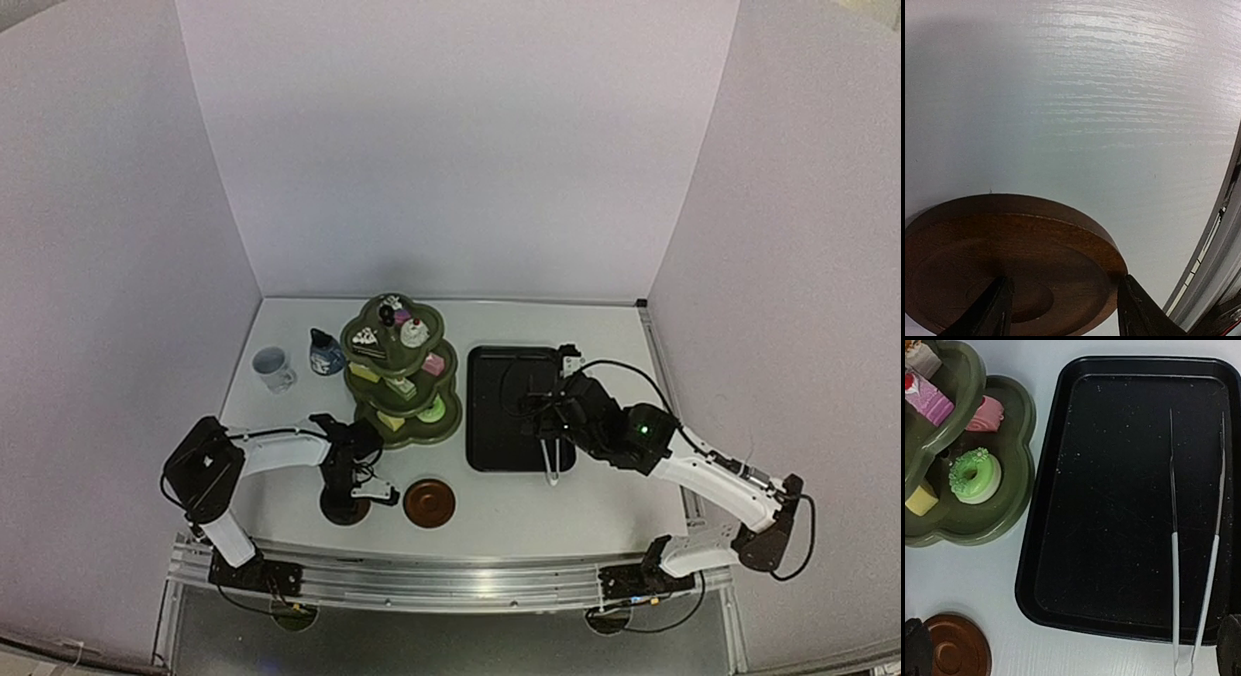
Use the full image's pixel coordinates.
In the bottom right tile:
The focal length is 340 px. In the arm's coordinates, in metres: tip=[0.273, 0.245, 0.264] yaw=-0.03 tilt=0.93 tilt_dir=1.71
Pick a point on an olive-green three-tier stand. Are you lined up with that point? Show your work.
Olive-green three-tier stand: pixel (1019, 442)
Spot straight below the gripper: (1134, 625)
Error right in the image ≈ -0.128 m
Error up in the image ≈ 0.224 m
Image right, in the arm's axes = (cos(yaw), sin(yaw)) = (cos(-0.03), sin(-0.03)) = (1.000, -0.030)
Image up, in the arm's axes = (-sin(yaw), cos(yaw)) = (0.030, 1.000)
Move = error right × image right + error up × image up = -0.128 × (1.000, -0.030) + 0.224 × (0.030, 1.000) = (-0.121, 0.228) m
New position = tip + move = (0.273, 0.245) + (-0.121, 0.228) = (0.152, 0.473) m
Length of the move = √((-0.121)² + 0.228²) = 0.258 m
Lined up (within 0.02 m)? 0.258 ≥ 0.02, so no
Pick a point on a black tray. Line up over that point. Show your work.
Black tray: pixel (1114, 507)
Spot straight below the gripper: (1134, 625)
Error right in the image ≈ -0.015 m
Error up in the image ≈ 0.133 m
Image right, in the arm's axes = (cos(yaw), sin(yaw)) = (cos(-0.03), sin(-0.03)) = (1.000, -0.030)
Image up, in the arm's axes = (-sin(yaw), cos(yaw)) = (0.030, 1.000)
Move = error right × image right + error up × image up = -0.015 × (1.000, -0.030) + 0.133 × (0.030, 1.000) = (-0.011, 0.133) m
New position = tip + move = (0.273, 0.245) + (-0.011, 0.133) = (0.262, 0.378) m
Length of the move = √((-0.011)² + 0.133²) = 0.133 m
Lined up already (within 0.02 m)? 0.133 ≥ 0.02, so no
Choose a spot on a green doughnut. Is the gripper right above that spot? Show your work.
Green doughnut: pixel (975, 475)
Spot straight below the gripper: (1134, 625)
Error right in the image ≈ -0.187 m
Error up in the image ≈ 0.184 m
Image right, in the arm's axes = (cos(yaw), sin(yaw)) = (cos(-0.03), sin(-0.03)) = (1.000, -0.030)
Image up, in the arm's axes = (-sin(yaw), cos(yaw)) = (0.030, 1.000)
Move = error right × image right + error up × image up = -0.187 × (1.000, -0.030) + 0.184 × (0.030, 1.000) = (-0.181, 0.190) m
New position = tip + move = (0.273, 0.245) + (-0.181, 0.190) = (0.092, 0.435) m
Length of the move = √((-0.181)² + 0.190²) = 0.262 m
Lined up (within 0.02 m)? 0.262 ≥ 0.02, so no
